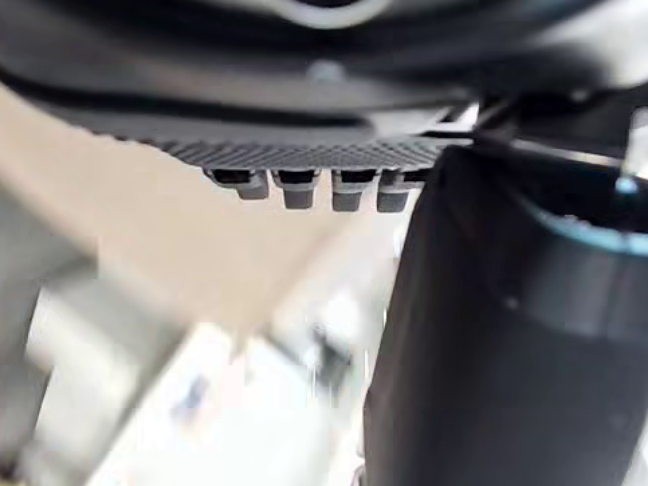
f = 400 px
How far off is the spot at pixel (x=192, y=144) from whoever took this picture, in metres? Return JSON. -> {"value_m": 0.066}
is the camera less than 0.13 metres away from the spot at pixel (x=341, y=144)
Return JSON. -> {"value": true}
